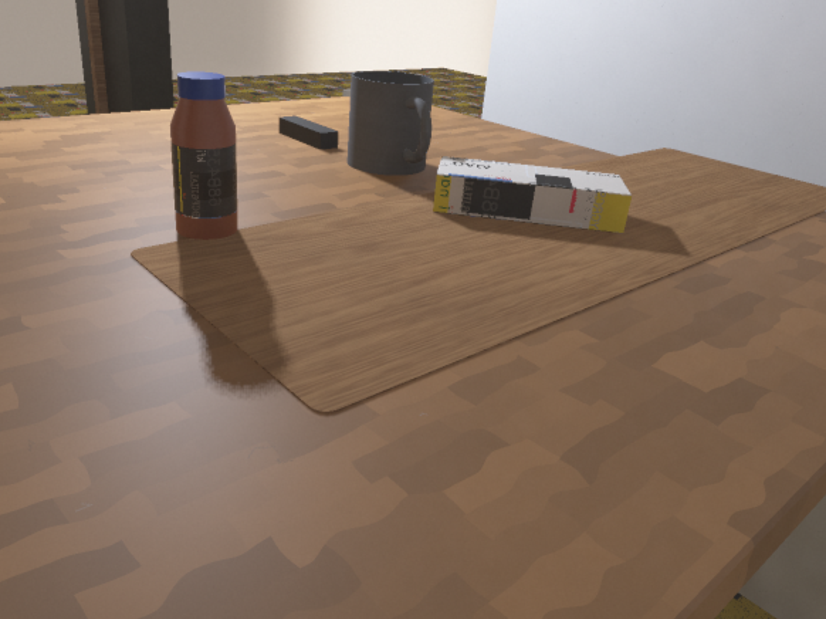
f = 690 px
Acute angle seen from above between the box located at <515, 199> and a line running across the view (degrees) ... 6
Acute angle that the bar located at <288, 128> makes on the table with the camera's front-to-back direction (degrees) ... 44
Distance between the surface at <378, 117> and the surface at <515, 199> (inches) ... 6
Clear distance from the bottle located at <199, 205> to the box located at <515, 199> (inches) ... 6
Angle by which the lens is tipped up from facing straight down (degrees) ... 63
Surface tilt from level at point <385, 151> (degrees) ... 90
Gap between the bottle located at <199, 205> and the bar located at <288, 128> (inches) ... 9
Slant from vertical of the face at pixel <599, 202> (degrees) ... 0
